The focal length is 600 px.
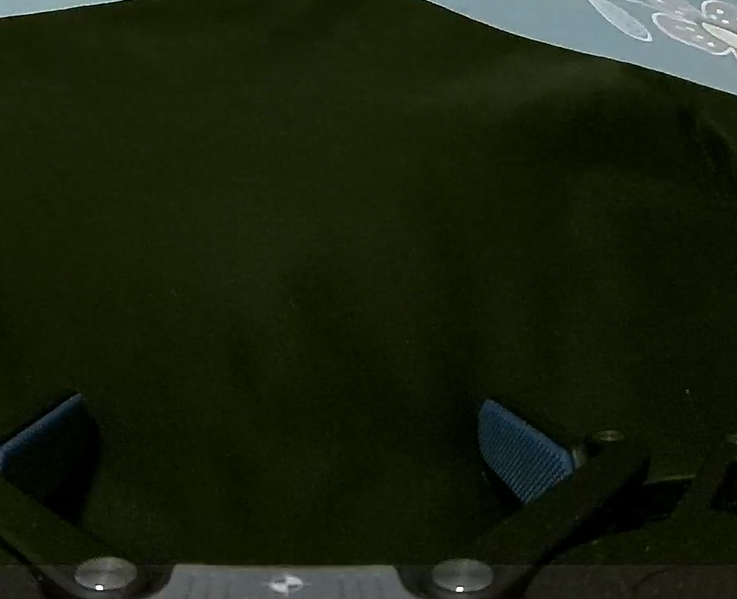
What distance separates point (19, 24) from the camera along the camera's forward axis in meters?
0.235

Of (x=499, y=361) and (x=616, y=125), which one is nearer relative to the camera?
(x=499, y=361)

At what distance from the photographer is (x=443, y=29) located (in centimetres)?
24.7

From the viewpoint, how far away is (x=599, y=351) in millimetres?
165

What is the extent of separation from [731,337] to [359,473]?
0.412 ft

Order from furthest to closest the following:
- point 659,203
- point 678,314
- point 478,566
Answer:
point 659,203 → point 678,314 → point 478,566

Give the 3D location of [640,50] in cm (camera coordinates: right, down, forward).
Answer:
(16.4, -14.0, 30.6)

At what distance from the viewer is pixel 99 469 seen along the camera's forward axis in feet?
0.427

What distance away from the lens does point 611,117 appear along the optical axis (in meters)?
0.214

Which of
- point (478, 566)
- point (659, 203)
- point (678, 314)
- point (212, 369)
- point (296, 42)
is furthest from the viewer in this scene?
point (296, 42)

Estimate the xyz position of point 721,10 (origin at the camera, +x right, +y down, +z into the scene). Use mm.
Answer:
(296, -223, 388)

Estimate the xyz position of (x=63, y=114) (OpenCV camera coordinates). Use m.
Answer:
(-0.115, -0.070, 0.201)

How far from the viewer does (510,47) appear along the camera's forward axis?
24.2 centimetres

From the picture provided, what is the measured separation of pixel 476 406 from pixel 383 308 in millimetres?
37

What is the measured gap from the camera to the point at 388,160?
0.200m

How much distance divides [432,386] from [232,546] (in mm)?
64

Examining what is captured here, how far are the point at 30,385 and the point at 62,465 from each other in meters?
0.042

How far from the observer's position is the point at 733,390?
15.9 centimetres

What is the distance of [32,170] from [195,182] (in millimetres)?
60

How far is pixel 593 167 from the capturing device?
20.4 centimetres

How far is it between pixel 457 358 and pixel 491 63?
0.137m

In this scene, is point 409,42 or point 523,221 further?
point 409,42

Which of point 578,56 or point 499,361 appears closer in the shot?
point 499,361
